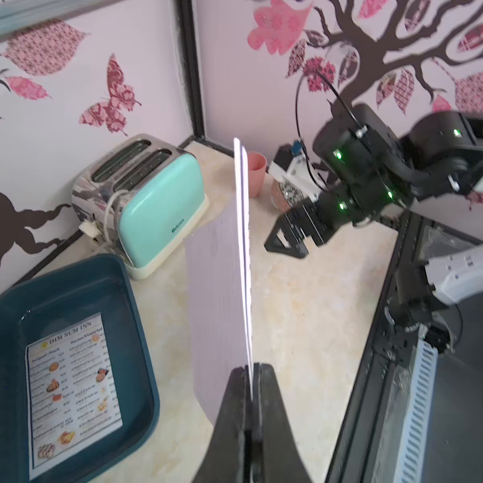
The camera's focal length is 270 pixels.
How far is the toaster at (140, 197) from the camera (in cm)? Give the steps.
Actual size ≈ 23.6 cm
Opposite edges: (103, 237), (184, 151)
Size in pixels = √((184 − 103)² + (237 − 151)²) = 118 px
Distance from the camera = focal length × actual size ÷ size in pixels = 270 × 23.6 ÷ 118 = 54.0 cm
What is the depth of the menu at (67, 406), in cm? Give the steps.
Actual size ≈ 20.7 cm
Opposite edges: (53, 334), (76, 452)
Size in pixels = √((76 − 53)² + (452 − 334)²) = 120 px
Distance from the camera = focal length × actual size ÷ size in pixels = 270 × 20.7 ÷ 120 = 46.6 cm
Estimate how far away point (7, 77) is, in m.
0.486
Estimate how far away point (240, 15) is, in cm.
67.3
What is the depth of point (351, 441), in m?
0.468
